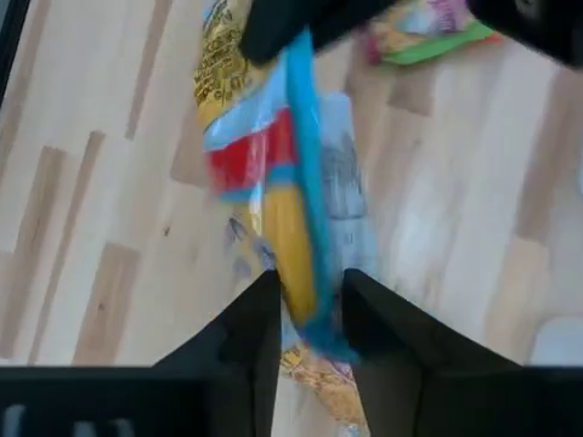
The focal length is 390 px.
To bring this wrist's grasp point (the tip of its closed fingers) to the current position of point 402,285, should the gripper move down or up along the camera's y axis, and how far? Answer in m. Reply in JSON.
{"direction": "down", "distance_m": 0.041}

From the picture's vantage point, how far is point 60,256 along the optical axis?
35.9cm

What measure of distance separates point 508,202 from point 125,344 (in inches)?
14.54

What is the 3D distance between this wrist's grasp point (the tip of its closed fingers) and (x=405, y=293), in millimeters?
267

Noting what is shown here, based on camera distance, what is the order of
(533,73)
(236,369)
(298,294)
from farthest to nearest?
(533,73)
(298,294)
(236,369)

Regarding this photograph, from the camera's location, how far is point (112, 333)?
14.11 inches

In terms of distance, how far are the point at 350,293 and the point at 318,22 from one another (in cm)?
8.1

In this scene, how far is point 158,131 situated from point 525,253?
0.35 metres

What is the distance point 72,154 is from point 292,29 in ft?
1.07

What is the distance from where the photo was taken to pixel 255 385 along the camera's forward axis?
6.3cm

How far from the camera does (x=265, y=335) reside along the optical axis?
0.236 ft

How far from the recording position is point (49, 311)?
359mm

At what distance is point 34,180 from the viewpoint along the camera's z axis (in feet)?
1.18

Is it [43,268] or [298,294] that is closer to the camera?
[298,294]

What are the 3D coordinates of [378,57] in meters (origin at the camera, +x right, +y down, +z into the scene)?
(0.076, -0.143, 0.351)

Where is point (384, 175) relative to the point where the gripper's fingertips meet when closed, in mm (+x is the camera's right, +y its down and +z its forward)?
(77, -57, 244)

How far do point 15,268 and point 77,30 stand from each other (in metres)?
0.23

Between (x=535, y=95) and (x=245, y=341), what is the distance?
14.98 inches

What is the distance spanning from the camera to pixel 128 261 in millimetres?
358

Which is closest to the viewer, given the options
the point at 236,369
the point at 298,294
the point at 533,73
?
the point at 236,369

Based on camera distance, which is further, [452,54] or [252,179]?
[452,54]

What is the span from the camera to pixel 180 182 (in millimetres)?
357

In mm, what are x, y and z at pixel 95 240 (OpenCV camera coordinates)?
(-184, 21, 358)

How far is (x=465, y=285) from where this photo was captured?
1.157 ft

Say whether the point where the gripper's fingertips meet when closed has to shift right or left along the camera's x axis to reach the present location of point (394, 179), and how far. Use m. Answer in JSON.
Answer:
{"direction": "right", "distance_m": 0.085}

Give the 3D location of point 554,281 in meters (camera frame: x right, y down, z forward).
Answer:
(0.229, 0.055, 0.350)

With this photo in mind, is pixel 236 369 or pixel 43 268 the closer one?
pixel 236 369
